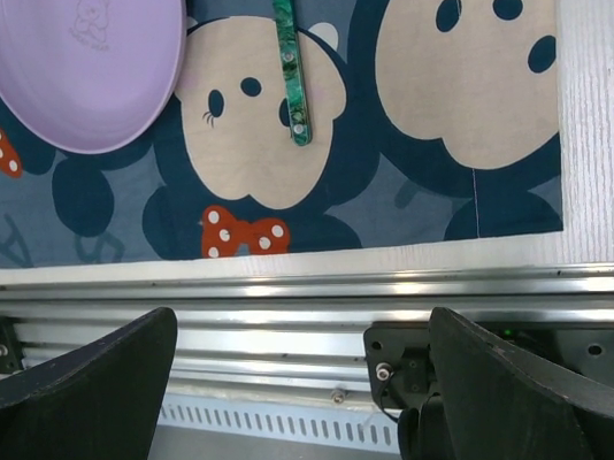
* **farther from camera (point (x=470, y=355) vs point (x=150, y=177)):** point (x=150, y=177)
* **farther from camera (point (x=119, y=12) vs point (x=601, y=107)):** point (x=119, y=12)
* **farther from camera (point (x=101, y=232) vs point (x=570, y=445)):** point (x=101, y=232)
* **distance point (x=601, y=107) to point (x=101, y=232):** 15 in
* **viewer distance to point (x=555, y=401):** 3 in
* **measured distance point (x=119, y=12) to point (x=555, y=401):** 14 in
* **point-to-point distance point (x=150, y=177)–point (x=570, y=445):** 14 in
